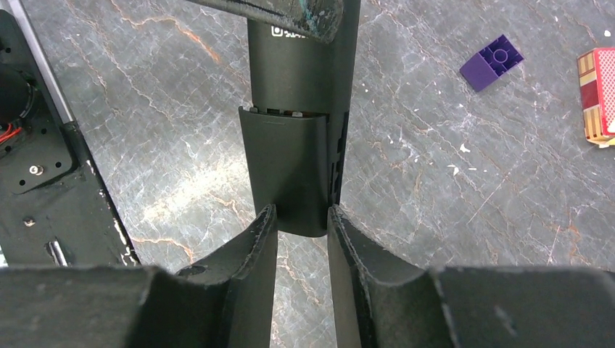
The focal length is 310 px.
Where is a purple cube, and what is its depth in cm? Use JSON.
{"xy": [498, 57], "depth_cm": 29.9}
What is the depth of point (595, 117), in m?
0.312
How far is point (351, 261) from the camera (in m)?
0.083
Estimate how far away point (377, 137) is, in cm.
32.7
